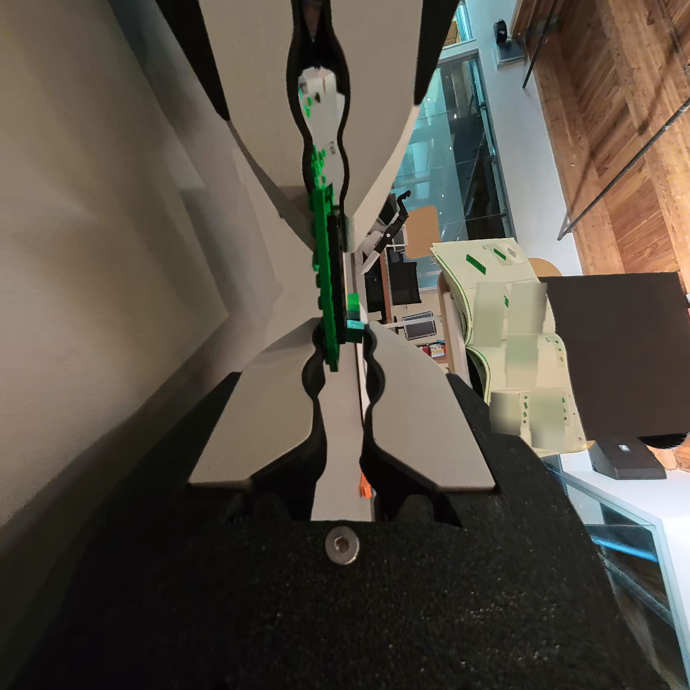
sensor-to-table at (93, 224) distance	7.6 cm.
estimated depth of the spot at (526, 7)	399.6 cm.
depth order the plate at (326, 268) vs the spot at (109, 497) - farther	The plate at (326, 268).
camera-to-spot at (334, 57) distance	10.0 cm.
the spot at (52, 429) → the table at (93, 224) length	5.2 cm.
